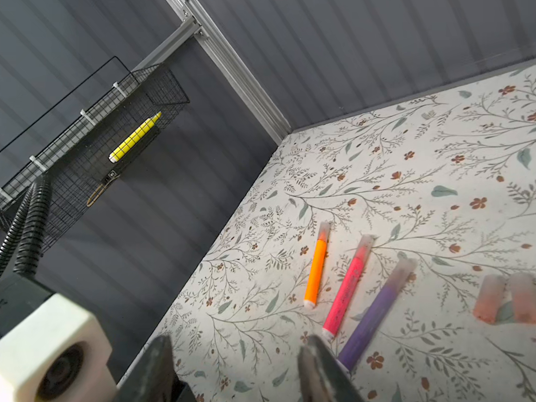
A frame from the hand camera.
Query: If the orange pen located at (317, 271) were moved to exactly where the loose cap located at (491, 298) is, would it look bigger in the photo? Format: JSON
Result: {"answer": "yes"}
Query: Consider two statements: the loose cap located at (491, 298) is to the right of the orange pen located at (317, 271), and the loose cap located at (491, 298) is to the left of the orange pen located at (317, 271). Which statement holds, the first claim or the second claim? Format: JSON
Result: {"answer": "the first claim"}
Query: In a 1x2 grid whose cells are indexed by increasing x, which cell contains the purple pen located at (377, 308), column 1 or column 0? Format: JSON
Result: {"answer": "column 1"}
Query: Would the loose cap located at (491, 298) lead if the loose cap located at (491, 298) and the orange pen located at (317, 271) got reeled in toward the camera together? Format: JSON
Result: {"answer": "yes"}
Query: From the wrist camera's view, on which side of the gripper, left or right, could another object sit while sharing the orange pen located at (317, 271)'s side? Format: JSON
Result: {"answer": "right"}
